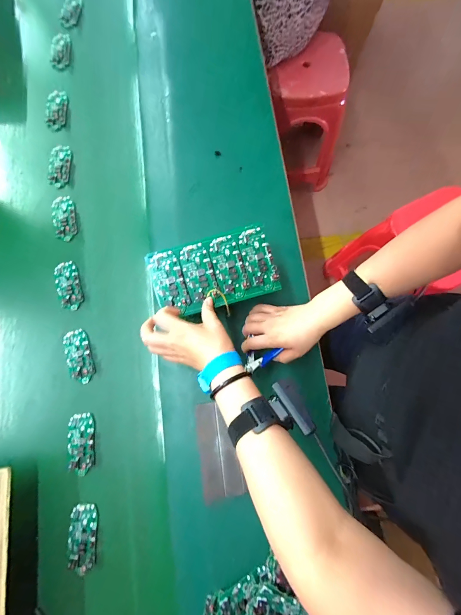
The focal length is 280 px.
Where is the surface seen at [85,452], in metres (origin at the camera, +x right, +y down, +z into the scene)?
(-0.245, 0.244, 0.466)

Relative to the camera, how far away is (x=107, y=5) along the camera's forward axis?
2.151ft

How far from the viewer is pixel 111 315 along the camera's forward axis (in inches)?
20.43

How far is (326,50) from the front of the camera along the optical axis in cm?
89.6

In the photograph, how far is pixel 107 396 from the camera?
1.617ft

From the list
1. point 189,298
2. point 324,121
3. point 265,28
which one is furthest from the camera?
point 324,121

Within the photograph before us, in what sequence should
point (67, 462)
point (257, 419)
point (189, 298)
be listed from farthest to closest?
point (67, 462)
point (189, 298)
point (257, 419)

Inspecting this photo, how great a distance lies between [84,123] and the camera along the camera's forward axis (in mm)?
605

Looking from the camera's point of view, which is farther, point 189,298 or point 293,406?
point 189,298

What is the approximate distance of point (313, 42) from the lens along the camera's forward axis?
86.7 centimetres

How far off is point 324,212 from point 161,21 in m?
1.00

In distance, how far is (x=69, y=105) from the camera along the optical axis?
59.7 cm

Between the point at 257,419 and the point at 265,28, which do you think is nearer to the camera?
the point at 257,419

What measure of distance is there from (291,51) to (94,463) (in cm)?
120.6

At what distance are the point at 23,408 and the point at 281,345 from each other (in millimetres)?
459

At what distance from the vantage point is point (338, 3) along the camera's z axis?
111.1 cm

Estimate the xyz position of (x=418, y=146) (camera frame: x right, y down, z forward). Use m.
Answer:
(1.160, -0.994, 1.708)

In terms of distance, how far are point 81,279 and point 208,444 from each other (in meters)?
0.39

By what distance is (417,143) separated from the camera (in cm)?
171.3

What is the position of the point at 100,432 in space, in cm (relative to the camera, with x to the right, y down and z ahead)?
(-22.4, 21.5, 47.7)

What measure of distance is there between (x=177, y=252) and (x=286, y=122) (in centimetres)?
83.9

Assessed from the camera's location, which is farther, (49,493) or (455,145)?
(455,145)

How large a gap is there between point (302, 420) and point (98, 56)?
869mm
